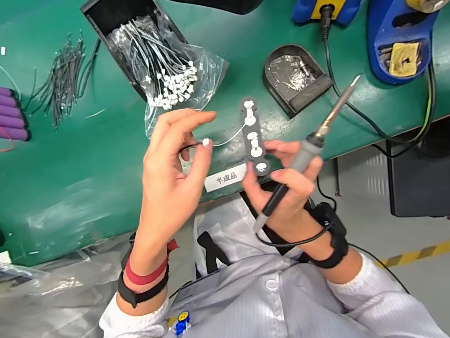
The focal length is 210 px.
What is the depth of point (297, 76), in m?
0.32
